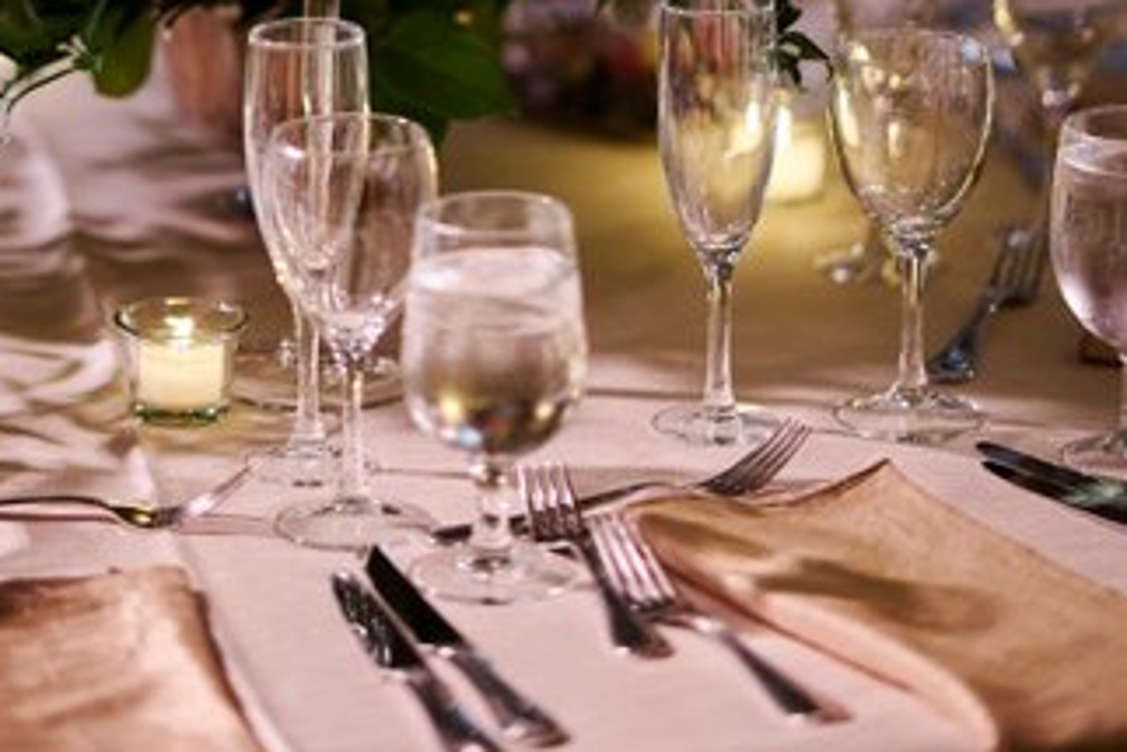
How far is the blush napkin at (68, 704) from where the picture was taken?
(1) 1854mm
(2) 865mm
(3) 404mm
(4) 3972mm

1

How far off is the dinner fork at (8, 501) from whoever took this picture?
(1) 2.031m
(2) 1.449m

1

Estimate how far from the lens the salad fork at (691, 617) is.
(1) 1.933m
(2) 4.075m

1

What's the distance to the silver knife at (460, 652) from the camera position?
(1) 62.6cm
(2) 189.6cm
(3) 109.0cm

2

